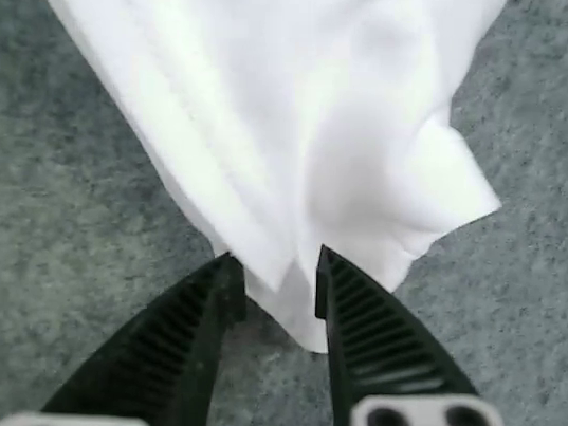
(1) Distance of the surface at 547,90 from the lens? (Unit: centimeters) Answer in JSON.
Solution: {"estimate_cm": 16}
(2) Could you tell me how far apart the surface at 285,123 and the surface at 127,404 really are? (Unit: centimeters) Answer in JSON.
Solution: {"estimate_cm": 8}
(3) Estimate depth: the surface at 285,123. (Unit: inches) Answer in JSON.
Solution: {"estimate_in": 5}
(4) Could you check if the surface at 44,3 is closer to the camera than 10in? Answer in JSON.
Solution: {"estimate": true}
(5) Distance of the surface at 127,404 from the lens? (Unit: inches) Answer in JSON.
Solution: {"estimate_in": 3}
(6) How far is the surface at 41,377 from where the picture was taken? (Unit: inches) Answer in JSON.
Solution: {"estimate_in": 6}
